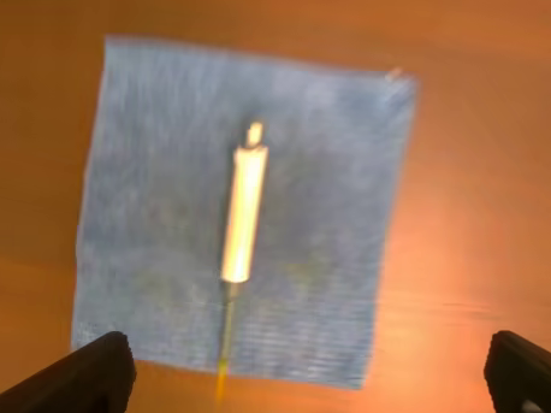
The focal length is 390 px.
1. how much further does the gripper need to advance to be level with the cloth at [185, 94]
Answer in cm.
Something like 30.7 cm.
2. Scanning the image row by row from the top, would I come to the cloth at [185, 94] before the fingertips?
Yes.
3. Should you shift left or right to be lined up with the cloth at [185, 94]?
left
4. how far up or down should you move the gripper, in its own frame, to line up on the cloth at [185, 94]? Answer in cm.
Estimate: 0.8 cm up.
